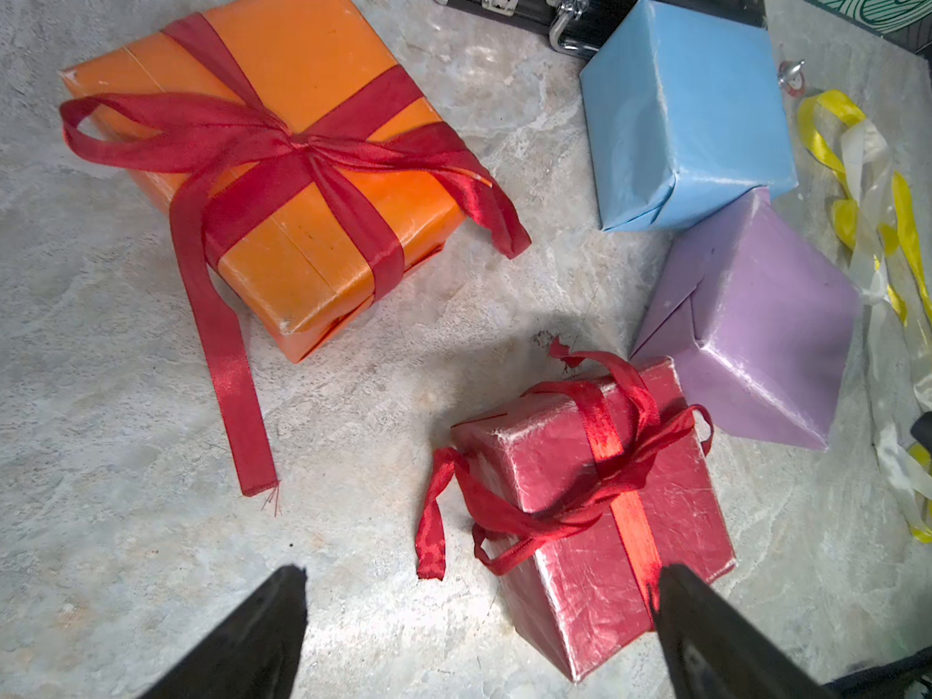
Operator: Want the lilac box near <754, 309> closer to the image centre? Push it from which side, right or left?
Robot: right
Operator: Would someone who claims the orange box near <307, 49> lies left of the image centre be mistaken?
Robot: no
